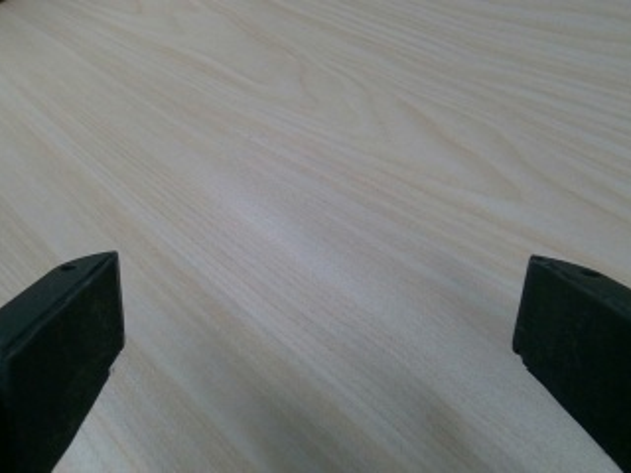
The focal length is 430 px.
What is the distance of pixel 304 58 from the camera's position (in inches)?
8.56

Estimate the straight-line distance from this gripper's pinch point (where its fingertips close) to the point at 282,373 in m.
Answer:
0.040

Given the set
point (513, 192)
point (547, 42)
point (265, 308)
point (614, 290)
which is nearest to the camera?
point (614, 290)

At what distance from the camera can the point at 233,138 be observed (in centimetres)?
18.8

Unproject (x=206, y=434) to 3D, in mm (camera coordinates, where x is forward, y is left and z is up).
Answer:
(123, 32, -58)

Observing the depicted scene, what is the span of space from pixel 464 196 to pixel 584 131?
0.061 meters

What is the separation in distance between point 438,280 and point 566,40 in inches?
5.91

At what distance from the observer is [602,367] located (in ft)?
0.246

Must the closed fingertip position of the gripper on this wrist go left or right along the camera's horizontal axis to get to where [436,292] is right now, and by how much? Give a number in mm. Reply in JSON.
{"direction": "right", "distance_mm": 42}

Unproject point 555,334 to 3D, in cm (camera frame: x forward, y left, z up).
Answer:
(8.4, -4.5, -1.8)

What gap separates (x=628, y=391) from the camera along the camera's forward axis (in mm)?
71

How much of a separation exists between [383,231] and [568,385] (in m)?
0.086

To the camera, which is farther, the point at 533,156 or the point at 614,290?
the point at 533,156

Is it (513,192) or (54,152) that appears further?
(54,152)

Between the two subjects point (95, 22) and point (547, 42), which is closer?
point (547, 42)

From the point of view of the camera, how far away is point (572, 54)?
0.690ft

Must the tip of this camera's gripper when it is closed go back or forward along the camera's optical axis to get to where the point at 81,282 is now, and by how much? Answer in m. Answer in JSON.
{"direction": "back", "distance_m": 0.039}

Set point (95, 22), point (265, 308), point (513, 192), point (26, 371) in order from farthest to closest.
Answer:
1. point (95, 22)
2. point (513, 192)
3. point (265, 308)
4. point (26, 371)

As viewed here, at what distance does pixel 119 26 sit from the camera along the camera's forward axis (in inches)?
9.60

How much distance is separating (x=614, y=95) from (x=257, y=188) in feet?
0.515

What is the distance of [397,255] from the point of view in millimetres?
154

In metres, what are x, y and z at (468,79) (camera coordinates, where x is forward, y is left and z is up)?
(0.203, -0.069, 0.072)

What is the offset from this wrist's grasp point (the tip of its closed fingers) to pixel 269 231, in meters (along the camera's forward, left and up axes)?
(0.048, 0.016, 0.010)

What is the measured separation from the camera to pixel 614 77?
0.200m

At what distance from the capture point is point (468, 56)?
213 millimetres

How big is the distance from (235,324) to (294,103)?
0.109 metres

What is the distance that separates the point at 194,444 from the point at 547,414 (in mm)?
100
